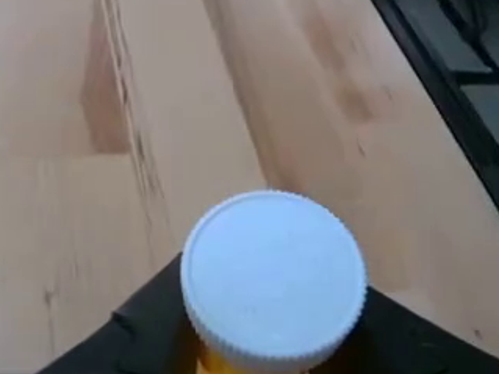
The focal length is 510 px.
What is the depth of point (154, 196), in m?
0.16
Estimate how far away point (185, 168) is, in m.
0.17
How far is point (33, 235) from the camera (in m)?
0.14
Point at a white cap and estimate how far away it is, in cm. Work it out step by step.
Position in the image: (272, 263)
Opposite edges: (182, 282), (366, 282)
Apparent size = 366 − 182 = 184 px
Actual size ≈ 2.6 cm
Distance = focal length × actual size ÷ apparent size = 510 × 2.6 ÷ 184 = 7.2 cm
